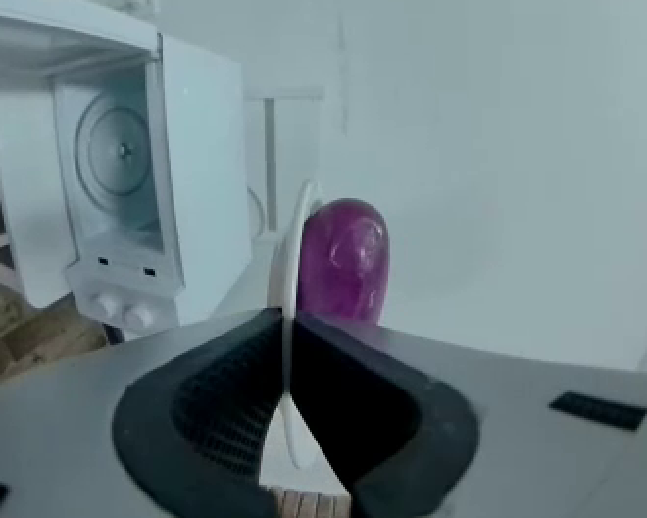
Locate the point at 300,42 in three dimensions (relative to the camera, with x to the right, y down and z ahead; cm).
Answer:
(-3.8, -45.5, 51.3)

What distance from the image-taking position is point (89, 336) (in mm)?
937

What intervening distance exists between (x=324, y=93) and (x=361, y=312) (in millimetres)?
570

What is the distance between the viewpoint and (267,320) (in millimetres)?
105

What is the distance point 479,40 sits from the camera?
483mm

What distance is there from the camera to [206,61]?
361mm

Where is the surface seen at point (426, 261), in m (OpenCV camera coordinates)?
(0.251, 0.013, 0.735)

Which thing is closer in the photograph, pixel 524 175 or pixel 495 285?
pixel 524 175

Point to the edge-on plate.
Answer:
(291,258)

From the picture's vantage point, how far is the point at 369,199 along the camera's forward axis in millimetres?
668

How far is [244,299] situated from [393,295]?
0.400 m

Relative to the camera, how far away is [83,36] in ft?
0.529

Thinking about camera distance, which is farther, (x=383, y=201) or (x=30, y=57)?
(x=383, y=201)

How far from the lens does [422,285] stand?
30.21 inches

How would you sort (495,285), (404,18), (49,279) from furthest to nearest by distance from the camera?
(495,285) > (404,18) > (49,279)

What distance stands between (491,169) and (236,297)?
725 mm

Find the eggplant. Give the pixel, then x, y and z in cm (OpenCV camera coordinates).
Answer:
(342, 258), at (0.7, 0.0, 12.2)

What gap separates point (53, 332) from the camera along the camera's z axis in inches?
30.38
